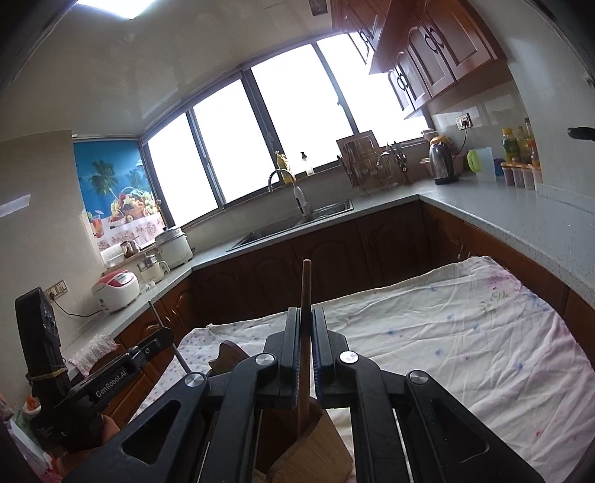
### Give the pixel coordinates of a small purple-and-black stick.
not in view

